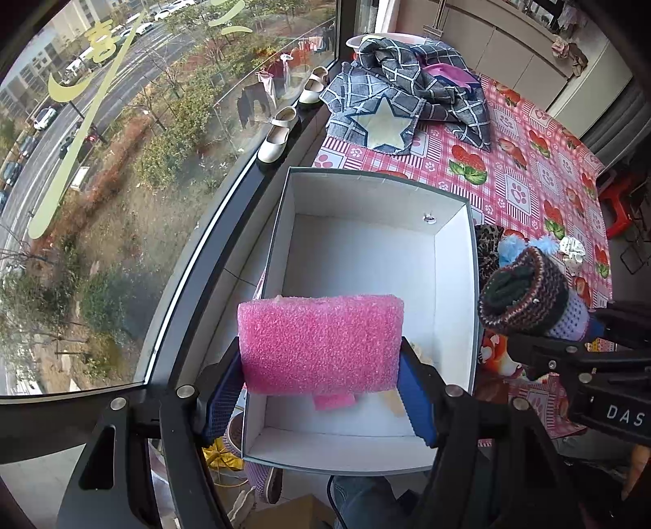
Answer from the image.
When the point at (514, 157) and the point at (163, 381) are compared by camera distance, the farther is the point at (163, 381).
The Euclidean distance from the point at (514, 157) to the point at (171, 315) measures 1000 mm.
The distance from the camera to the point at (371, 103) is 336 mm.
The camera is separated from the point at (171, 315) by 661 mm.
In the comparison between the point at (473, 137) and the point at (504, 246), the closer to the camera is the point at (504, 246).
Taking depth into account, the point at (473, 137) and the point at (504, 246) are 252 mm apart.
